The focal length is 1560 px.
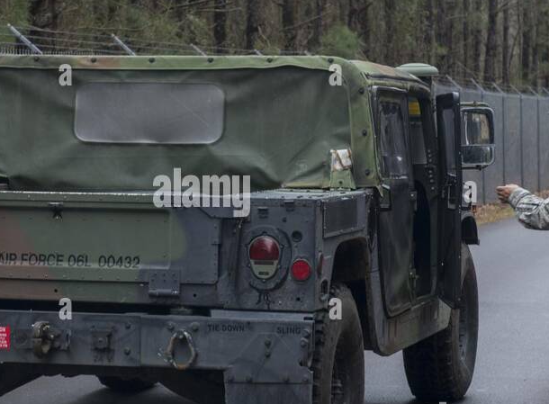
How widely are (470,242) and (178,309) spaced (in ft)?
12.2

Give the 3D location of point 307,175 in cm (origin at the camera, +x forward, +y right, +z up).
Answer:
(824, 17, 14)

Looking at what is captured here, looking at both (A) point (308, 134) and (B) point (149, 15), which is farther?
(B) point (149, 15)

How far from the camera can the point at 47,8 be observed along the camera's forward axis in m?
21.6

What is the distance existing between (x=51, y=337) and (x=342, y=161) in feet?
6.43

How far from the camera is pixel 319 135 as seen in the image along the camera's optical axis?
27.4ft

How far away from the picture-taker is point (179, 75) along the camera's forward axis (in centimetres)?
846

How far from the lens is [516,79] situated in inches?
2371

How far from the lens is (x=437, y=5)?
4877cm

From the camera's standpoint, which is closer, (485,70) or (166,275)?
(166,275)

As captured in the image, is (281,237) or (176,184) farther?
(176,184)

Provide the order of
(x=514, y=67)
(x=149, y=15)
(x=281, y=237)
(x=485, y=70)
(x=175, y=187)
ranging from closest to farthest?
(x=281, y=237) < (x=175, y=187) < (x=149, y=15) < (x=485, y=70) < (x=514, y=67)

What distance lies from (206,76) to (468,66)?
5024cm

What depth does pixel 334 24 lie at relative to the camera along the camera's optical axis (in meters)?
40.8

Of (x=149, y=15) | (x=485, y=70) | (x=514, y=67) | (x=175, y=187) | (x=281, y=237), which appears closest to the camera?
(x=281, y=237)

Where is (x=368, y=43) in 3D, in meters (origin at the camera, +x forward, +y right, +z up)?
(44.94, 2.68, 4.53)

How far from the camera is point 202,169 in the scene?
8317mm

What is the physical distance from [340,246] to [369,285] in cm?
37

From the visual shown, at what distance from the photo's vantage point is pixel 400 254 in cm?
854

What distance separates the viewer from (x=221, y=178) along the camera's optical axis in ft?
27.0

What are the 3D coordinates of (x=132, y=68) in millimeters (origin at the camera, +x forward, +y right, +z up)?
(8366, -760, 714)

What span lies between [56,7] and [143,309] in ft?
52.2

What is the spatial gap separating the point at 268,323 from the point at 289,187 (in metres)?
1.56
